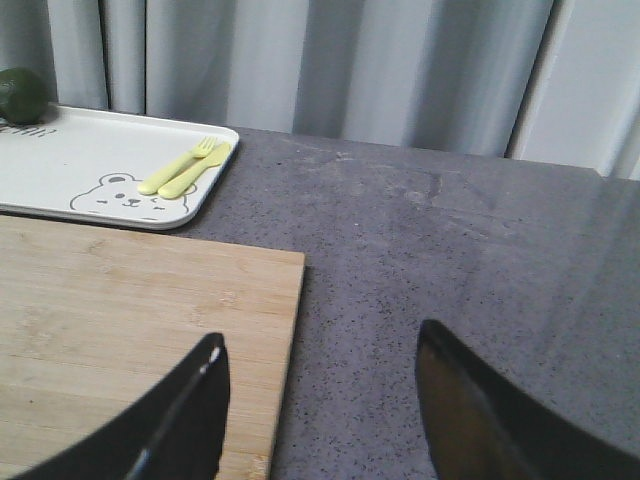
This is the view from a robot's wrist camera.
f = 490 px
**Question:** Could you estimate how far point (158,391) is from the camera?
**Answer:** I'd say 8.6 cm.

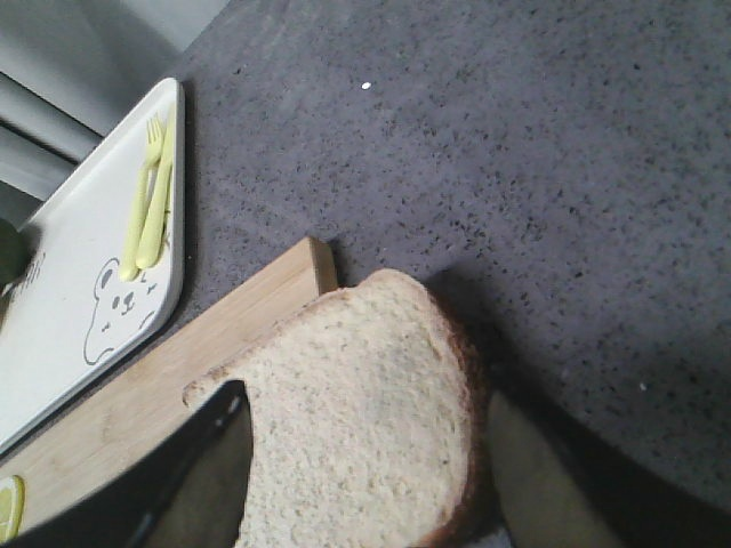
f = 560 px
**Question:** Could you estimate how far point (354,106) is from the camera?
**Answer:** I'd say 33.2 cm.

